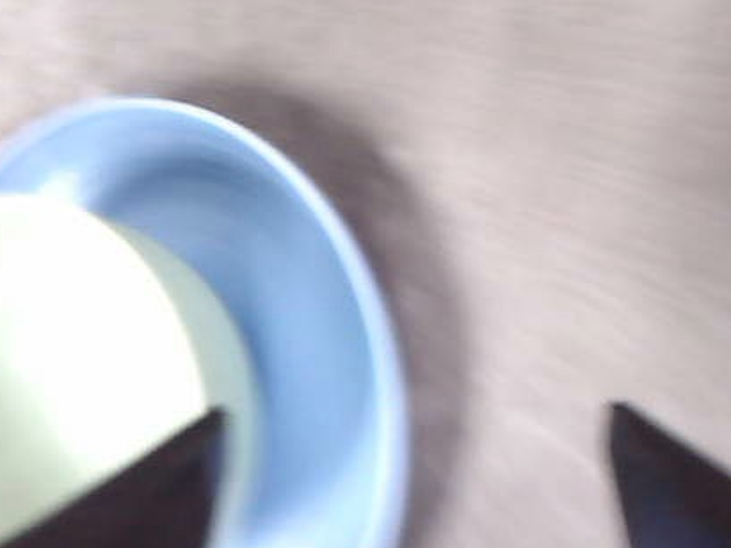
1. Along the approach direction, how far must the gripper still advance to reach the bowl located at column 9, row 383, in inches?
~4.9 inches
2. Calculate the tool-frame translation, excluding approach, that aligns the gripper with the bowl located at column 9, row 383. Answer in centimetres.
Left: 13.3 centimetres / down: 6.8 centimetres
